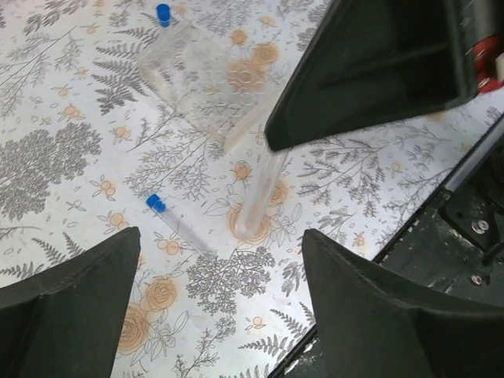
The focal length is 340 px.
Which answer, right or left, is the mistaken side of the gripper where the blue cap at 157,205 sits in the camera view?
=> right
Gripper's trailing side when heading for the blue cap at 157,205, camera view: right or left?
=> right
